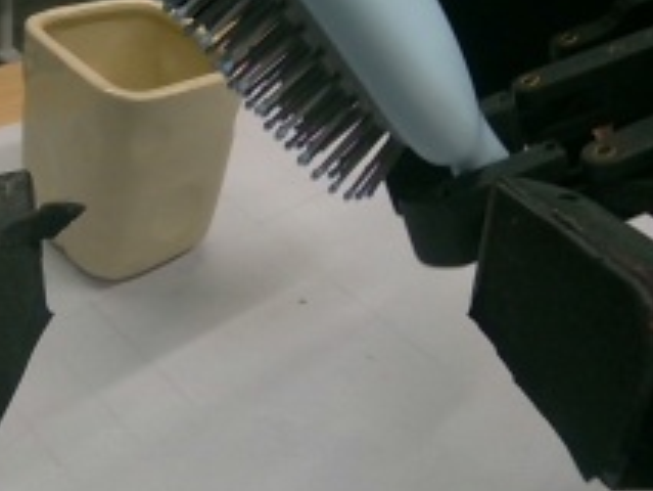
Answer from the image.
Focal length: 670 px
Could you estimate how far the bristles at (268,38) is from the camera? Roughly is fine. Reply in plain English.
0.14 m from the camera.
Judging from the image, how far is the spot at pixel (605,271) from the bristles at (268,38)? Roughly is fine. Reply in plain English.
My estimate is 0.09 m.
Is the cup at (133,151) more in the foreground than the spot at pixel (412,351)? Return a boolean.
true
Check if the spot at pixel (19,115) is closer to camera than the spot at pixel (449,363). Return a boolean.
false
Depth to the spot at pixel (605,271), please. Roughly is fine. Reply in plain English.
Somewhere near 0.08 m.
